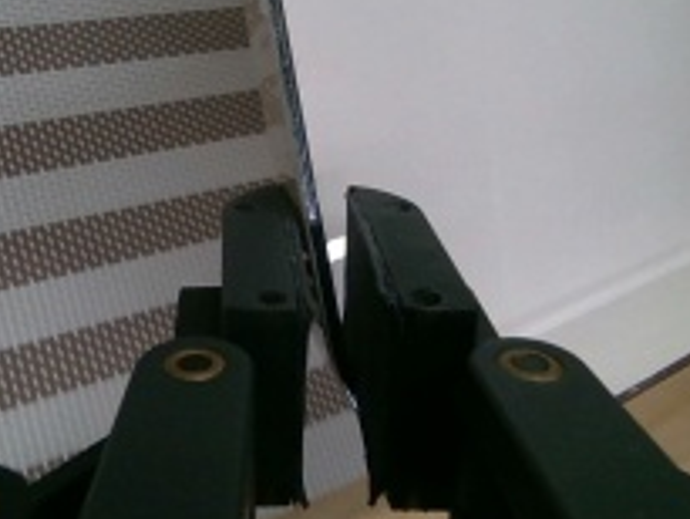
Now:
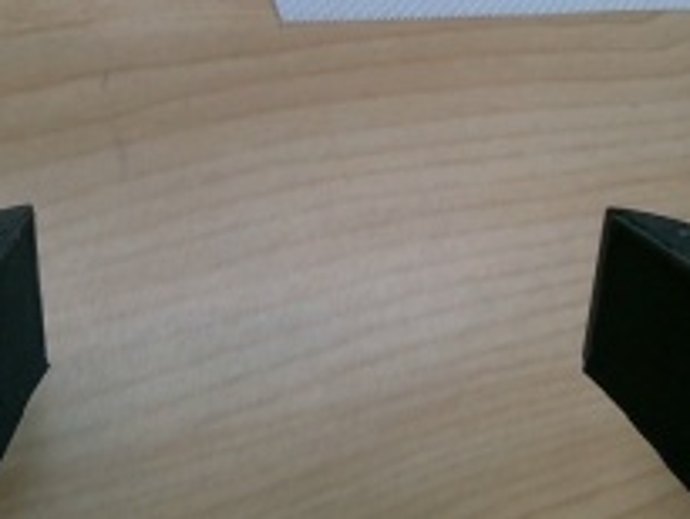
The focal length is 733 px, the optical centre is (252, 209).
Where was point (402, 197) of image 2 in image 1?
out of view
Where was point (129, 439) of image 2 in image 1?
out of view
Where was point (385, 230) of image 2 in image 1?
out of view
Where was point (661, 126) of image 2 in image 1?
out of view
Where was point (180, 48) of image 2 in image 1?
out of view
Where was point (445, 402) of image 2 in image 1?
out of view
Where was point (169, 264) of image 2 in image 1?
out of view
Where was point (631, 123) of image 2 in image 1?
out of view
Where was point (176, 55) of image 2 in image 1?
out of view
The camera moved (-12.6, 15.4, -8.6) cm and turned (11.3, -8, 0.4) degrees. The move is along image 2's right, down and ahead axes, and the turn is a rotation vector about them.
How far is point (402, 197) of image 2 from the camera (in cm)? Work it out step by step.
In image 1: out of view, so can't triangulate
Depth ≈ 15.5 cm
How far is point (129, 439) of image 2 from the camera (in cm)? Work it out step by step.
In image 1: out of view, so can't triangulate
Depth ≈ 11.8 cm
